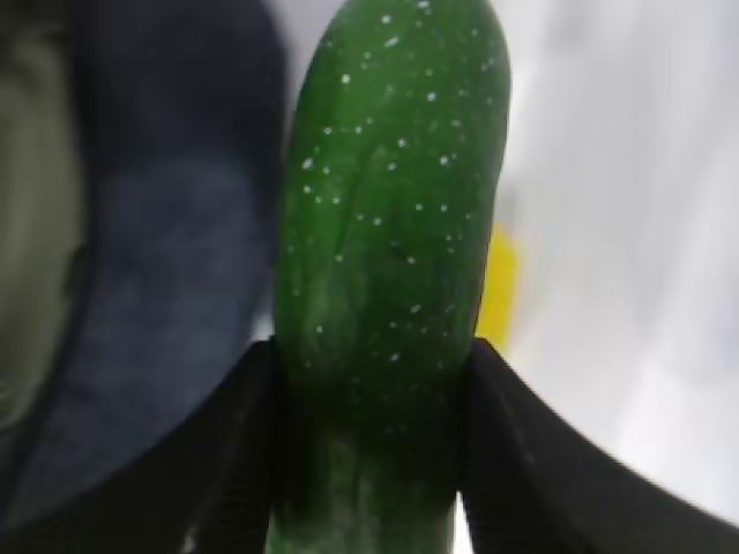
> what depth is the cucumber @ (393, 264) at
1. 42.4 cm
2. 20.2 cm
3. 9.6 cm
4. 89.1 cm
3
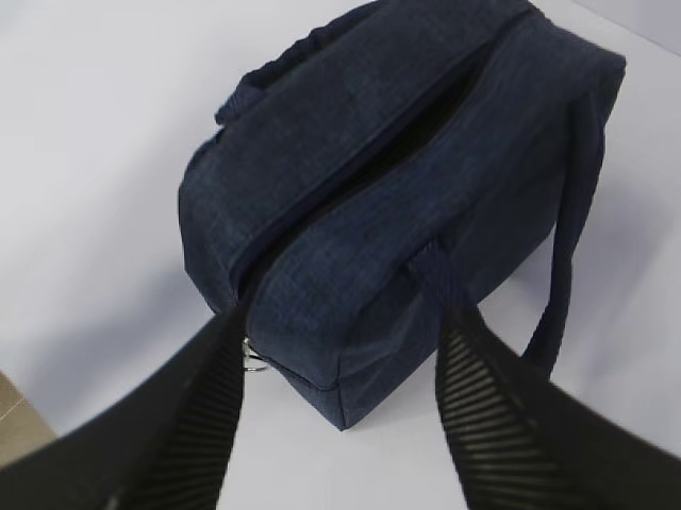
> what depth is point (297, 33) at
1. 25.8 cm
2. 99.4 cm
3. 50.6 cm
3
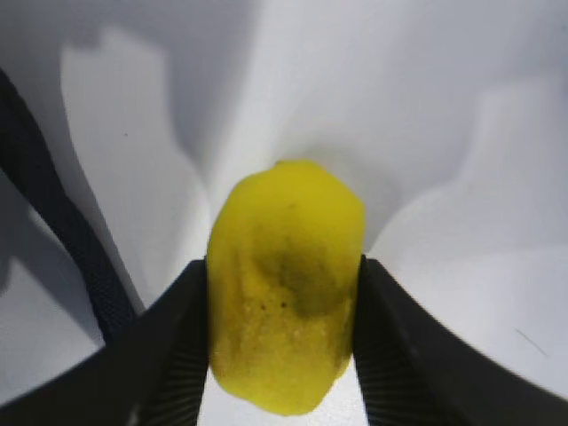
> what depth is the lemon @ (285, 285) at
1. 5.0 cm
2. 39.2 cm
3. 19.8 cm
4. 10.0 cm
4
